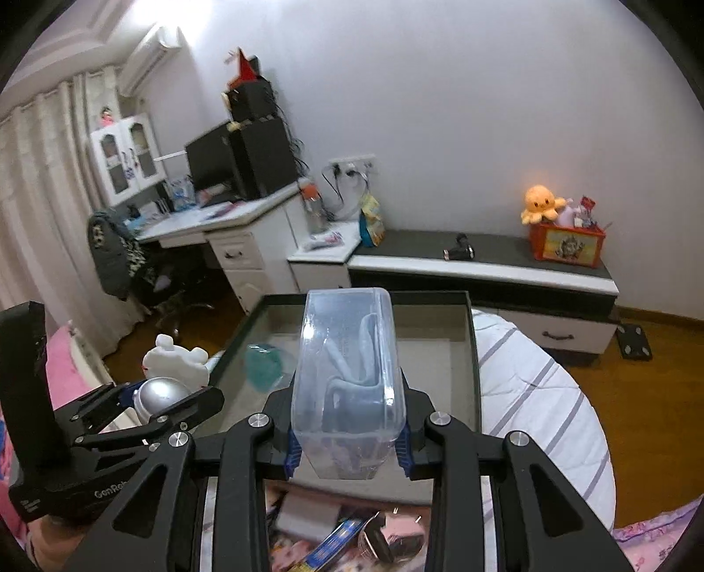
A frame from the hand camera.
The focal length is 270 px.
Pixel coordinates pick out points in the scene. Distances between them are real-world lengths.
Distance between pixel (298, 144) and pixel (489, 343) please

1.364 m

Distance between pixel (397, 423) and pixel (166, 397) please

0.139 m

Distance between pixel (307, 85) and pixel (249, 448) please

1.457 m

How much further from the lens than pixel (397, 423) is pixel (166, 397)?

0.058 m

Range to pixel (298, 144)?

1.244 m

